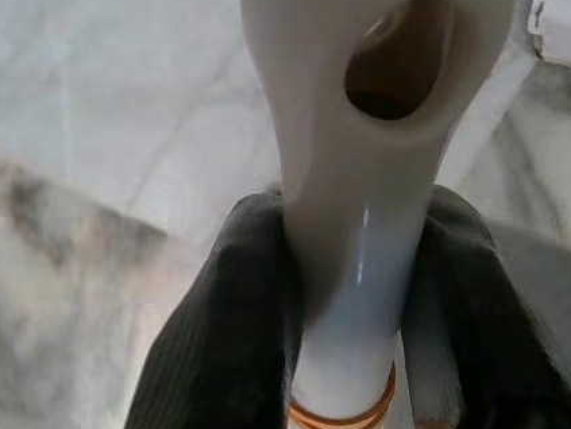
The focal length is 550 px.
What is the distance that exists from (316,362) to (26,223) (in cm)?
61.2

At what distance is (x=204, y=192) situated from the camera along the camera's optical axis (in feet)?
2.108

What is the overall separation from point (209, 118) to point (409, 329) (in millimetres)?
570

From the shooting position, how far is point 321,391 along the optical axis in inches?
4.09

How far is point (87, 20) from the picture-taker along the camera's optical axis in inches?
24.01

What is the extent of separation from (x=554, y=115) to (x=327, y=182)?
27.83 inches

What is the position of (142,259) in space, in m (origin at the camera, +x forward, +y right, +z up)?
(0.646, -0.166, -0.053)

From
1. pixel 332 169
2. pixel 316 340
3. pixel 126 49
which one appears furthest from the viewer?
pixel 126 49

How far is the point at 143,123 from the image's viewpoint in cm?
62.7

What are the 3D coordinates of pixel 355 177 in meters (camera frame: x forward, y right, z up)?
(0.067, 0.009, 0.005)

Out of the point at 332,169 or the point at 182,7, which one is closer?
the point at 332,169

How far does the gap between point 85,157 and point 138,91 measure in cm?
9.6

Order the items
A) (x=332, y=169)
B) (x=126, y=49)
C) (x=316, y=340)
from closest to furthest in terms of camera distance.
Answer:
(x=332, y=169) < (x=316, y=340) < (x=126, y=49)

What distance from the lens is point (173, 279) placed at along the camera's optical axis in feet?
2.139

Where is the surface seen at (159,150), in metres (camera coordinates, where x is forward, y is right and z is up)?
(0.632, -0.144, 0.074)

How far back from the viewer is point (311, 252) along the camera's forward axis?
79 millimetres

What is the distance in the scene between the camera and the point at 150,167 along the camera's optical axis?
0.633 meters

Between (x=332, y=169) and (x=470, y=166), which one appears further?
(x=470, y=166)

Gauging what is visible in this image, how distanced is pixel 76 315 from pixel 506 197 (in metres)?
0.541

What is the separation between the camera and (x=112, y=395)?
0.661 metres

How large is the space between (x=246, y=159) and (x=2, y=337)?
347 mm

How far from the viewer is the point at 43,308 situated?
0.643m
